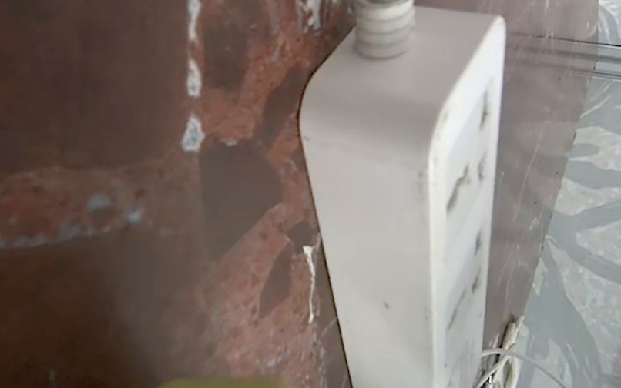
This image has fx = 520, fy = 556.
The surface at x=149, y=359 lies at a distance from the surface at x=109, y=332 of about 14 millimeters.
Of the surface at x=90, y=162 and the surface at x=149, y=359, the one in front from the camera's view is the surface at x=90, y=162.
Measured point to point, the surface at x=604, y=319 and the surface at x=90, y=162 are 786 millimeters apart.
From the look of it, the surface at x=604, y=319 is 737 millimeters from the camera.
